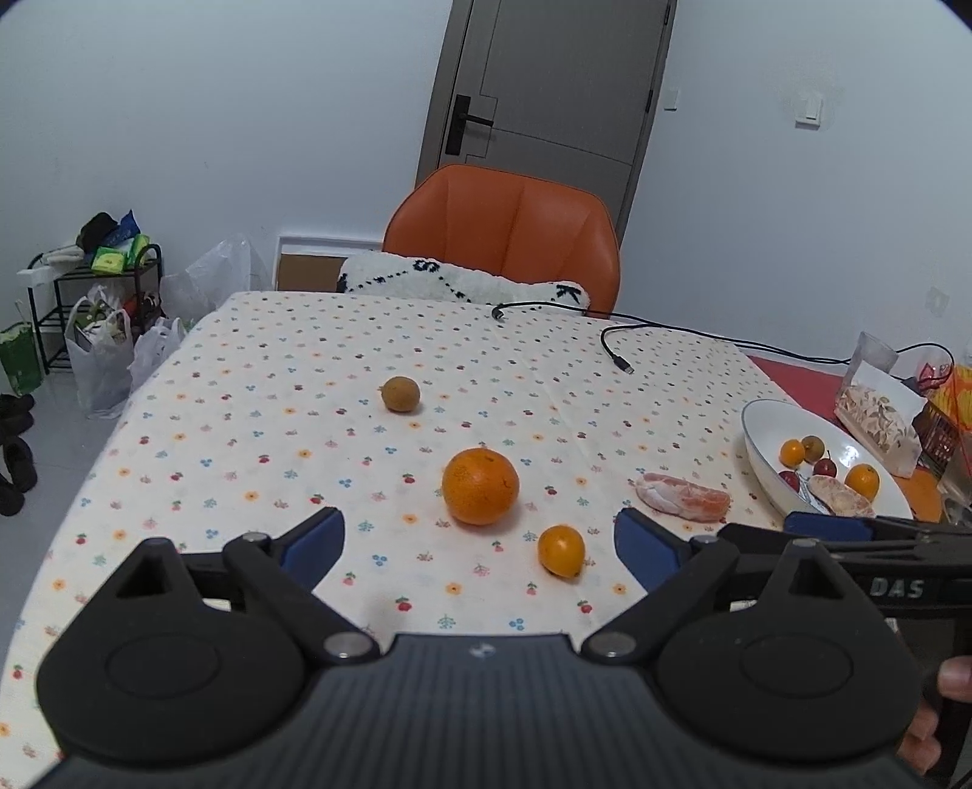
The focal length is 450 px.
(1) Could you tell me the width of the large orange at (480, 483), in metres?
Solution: 0.039
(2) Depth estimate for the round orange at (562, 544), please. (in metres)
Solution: 0.218
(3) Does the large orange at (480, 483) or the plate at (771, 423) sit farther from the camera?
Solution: plate
